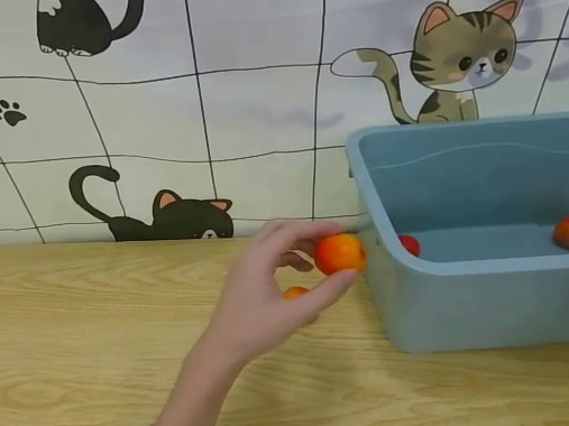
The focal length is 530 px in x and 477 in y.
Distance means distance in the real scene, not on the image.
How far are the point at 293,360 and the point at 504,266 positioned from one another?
233 mm

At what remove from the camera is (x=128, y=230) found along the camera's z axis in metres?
0.674

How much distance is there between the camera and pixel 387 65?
0.538 meters

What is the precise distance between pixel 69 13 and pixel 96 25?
24 millimetres

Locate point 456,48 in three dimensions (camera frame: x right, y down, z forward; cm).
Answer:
(16.9, -18.0, 53.6)

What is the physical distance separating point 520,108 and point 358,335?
325mm

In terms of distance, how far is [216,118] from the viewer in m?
0.546

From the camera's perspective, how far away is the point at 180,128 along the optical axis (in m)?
0.553

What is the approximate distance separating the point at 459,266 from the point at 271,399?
0.748 ft

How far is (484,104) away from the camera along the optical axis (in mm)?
592

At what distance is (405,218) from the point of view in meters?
0.661

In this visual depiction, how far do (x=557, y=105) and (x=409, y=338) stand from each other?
32.2 centimetres

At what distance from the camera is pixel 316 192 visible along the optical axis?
65.5 cm

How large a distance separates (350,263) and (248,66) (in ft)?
0.760

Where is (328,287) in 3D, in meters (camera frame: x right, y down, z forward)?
(0.032, 0.060, 0.395)

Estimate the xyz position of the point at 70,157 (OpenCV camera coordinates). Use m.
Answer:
(-0.240, -0.070, 0.581)

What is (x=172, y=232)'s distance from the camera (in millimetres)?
680

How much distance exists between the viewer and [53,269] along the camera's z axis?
25.57 inches
